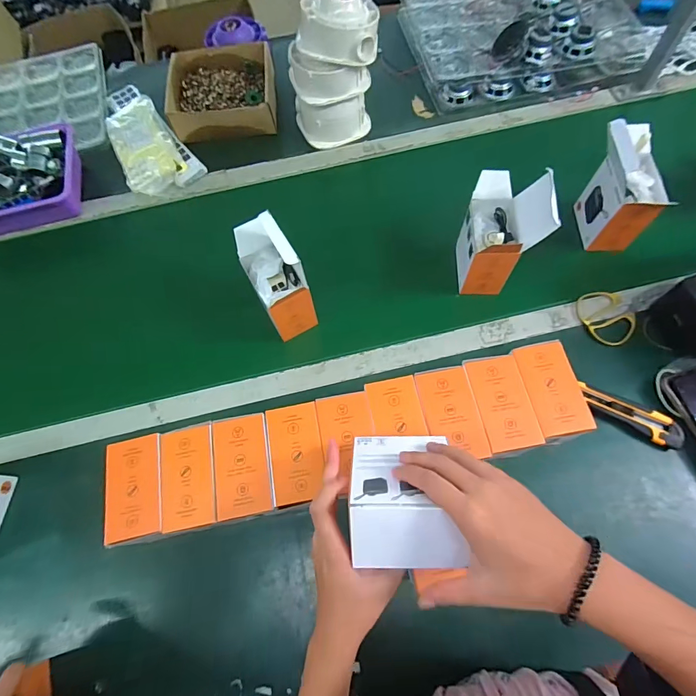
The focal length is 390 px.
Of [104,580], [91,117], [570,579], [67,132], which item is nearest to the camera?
[570,579]

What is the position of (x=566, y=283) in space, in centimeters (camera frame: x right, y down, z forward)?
(45.7, -13.6, 81.1)

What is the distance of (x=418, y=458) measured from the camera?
0.335 meters

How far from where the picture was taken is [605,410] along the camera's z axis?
526mm

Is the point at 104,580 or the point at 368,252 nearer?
the point at 104,580

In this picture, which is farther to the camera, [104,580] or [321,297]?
[321,297]

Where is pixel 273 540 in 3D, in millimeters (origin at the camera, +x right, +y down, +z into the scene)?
(-97, 251, 505)

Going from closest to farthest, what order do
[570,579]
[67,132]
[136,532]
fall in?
[570,579]
[136,532]
[67,132]

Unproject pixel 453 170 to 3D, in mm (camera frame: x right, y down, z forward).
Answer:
(224, -376, 822)

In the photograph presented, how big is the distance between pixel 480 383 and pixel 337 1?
0.636 m

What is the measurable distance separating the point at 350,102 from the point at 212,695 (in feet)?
3.019

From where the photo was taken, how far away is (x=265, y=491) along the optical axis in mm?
434

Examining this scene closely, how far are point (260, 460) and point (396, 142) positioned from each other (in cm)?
66.1

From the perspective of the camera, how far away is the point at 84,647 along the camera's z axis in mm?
483

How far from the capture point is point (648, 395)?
549 millimetres

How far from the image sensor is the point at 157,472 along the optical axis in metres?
0.449

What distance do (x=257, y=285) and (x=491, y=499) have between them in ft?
1.305

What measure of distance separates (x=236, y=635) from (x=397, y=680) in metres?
0.196

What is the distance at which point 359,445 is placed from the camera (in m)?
0.394

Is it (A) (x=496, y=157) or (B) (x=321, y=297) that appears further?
(B) (x=321, y=297)

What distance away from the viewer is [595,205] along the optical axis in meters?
0.622

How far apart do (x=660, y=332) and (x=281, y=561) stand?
24.71 inches

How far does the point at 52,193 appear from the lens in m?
0.693
